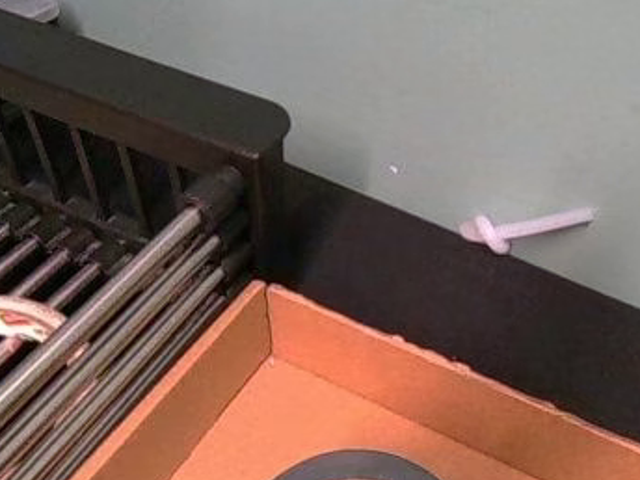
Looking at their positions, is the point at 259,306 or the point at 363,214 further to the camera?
the point at 363,214

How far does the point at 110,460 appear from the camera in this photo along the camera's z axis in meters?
0.224

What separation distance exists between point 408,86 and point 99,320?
0.577 ft

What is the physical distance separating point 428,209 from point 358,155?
0.145 feet

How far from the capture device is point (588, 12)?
0.261m

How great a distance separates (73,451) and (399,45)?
0.203 meters

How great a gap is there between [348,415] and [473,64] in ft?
0.494

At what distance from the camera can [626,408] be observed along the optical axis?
275mm

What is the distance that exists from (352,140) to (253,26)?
69mm

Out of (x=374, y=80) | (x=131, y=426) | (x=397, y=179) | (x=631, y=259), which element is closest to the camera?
(x=131, y=426)

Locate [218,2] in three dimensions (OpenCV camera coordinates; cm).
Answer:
(-4.6, -11.1, 36.5)

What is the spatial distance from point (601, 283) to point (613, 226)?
0.112ft

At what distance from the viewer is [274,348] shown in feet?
0.970

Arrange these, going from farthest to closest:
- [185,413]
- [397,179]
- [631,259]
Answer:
[397,179], [631,259], [185,413]

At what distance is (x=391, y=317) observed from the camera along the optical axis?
316mm

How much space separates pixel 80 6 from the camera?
42.7cm

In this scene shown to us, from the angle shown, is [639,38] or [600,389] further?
[600,389]

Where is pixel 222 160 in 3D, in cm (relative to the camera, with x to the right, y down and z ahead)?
(-3.2, -2.7, 26.2)

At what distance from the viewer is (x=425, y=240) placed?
351 mm

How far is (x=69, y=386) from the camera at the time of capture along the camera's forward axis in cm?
21.6

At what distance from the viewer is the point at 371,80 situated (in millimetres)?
338

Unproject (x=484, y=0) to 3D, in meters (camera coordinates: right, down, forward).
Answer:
(0.063, -0.092, 0.283)

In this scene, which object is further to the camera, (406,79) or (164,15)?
(164,15)
